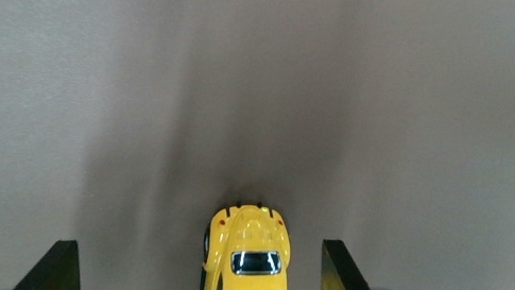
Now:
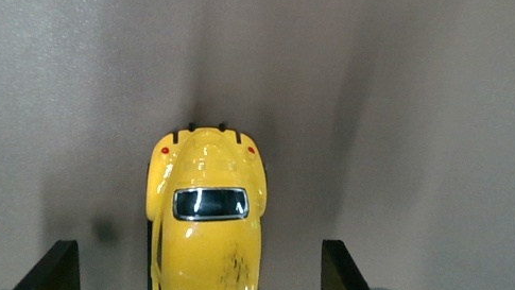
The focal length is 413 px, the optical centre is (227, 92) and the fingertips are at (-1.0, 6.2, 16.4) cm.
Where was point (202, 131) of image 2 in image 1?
[246, 207]
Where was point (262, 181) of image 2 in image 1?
[287, 244]
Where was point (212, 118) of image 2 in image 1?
[253, 197]
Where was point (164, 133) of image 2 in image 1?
[219, 207]
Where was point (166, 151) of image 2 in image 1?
[223, 223]
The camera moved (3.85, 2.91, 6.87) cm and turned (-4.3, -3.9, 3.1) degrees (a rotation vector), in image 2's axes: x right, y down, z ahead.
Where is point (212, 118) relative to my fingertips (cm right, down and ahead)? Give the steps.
Match in image 1: (253, 197)
Lens distortion: small
Corrected for the turn = (253, 197) rotated by (4.3, 3.9, -3.1) degrees = (286, 163)
Shift in x = 286 − 212 = 74 px
Pixels from centre = 286 − 227 = 59 px
Depth = (focal length × move right − pixels from centre × move ahead) ÷ shift = (413 × 3.85 − 59 × 6.87) ÷ 74 = (1590.05 − 405.33) ÷ 74 = 1184.72 ÷ 74 = 16.0 cm
Right of the camera = (x − centre x) × depth ÷ focal length = (212 − 227) × 16.0 ÷ 413 = -0.6 cm
Down from the camera = (y − centre y) × depth ÷ focal length = (118 − 92) × 16.0 ÷ 413 = 1.0 cm
Offset = (right, down, depth) − fingertips = (-0.6, 1.0, 16.0) − (-1.0, 6.2, 16.4) = (0.4, -5.2, -0.4) cm
Between the fingers? no
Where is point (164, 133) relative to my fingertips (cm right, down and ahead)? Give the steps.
Match in image 1: (219, 207)
Lens distortion: small
Corrected for the turn = (219, 207) rotated by (4.3, 3.9, -3.1) degrees = (252, 174)
Shift in x = 252 − 164 = 88 px
Pixels from centre = 252 − 227 = 25 px
Depth = (focal length × move right − pixels from centre × move ahead) ÷ shift = (413 × 3.85 − 25 × 6.87) ÷ 88 = (1590.05 − 171.75) ÷ 88 = 1418.3 ÷ 88 = 16.1 cm
Right of the camera = (x − centre x) × depth ÷ focal length = (164 − 227) × 16.1 ÷ 413 = -2.5 cm
Down from the camera = (y − centre y) × depth ÷ focal length = (133 − 92) × 16.1 ÷ 413 = 1.6 cm
Offset = (right, down, depth) − fingertips = (-2.5, 1.6, 16.1) − (-1.0, 6.2, 16.4) = (-1.5, -4.6, -0.3) cm
Between the fingers? no
